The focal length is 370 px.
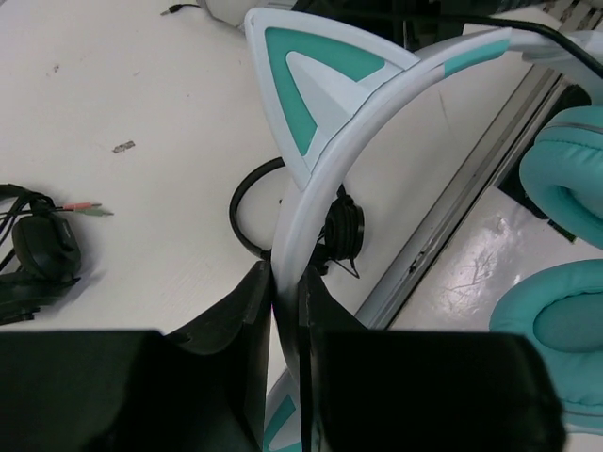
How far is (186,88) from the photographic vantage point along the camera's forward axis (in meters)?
0.527

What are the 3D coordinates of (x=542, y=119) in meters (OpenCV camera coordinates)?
(0.339, -0.155, 0.515)

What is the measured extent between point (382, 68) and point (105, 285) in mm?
467

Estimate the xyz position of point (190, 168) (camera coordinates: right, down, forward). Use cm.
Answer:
(-15.0, -8.3, 50.1)

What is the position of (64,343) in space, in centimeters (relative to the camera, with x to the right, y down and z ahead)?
(-2.2, 1.1, 3.4)

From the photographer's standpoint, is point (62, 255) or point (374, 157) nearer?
point (62, 255)

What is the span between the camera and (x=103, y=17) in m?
0.552

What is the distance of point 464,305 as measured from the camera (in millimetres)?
456

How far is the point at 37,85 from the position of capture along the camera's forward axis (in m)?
0.527

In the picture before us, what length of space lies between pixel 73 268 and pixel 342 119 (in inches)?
17.31

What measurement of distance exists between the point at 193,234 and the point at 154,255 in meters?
0.056

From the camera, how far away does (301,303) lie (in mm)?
102

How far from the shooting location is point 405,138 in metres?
0.511

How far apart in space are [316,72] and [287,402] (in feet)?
0.388

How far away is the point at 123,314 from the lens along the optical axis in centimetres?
46.0

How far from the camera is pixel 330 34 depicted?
4.01 inches

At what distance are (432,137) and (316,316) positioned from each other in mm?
481

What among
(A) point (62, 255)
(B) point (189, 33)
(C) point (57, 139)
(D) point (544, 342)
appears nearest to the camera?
(D) point (544, 342)

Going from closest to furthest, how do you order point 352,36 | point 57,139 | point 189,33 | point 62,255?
point 352,36 < point 62,255 < point 57,139 < point 189,33

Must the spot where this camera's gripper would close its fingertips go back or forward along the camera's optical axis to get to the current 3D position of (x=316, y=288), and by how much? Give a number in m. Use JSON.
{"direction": "back", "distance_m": 0.037}

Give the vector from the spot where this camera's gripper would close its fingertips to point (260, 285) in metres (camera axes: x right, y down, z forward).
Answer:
(-0.007, 0.001, -0.034)

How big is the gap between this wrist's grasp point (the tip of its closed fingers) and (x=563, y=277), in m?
0.136

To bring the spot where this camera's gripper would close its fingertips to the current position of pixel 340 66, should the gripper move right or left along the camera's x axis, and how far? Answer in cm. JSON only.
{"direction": "right", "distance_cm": 1.7}

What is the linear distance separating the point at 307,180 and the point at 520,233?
0.458 metres

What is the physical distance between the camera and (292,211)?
0.126 meters

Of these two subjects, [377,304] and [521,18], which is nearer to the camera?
[377,304]

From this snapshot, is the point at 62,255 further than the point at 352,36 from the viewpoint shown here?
Yes
